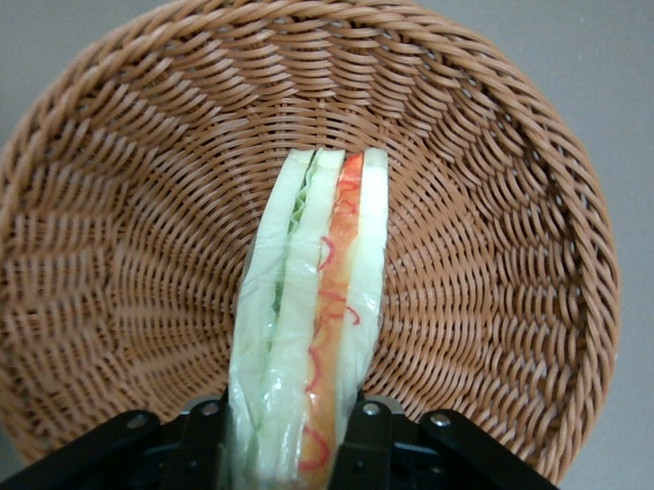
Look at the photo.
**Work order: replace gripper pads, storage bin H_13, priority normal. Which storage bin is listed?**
The storage bin listed is H_13.

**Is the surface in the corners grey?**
Yes, it's grey.

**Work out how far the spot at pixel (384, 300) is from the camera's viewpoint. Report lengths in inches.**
8.5 inches from the camera.

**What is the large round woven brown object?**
A wicker basket.

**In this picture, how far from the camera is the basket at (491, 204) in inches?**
That's 8.1 inches.

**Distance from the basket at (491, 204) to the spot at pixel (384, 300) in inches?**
I'd say 3.0 inches.

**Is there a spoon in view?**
No, there's no spoon.

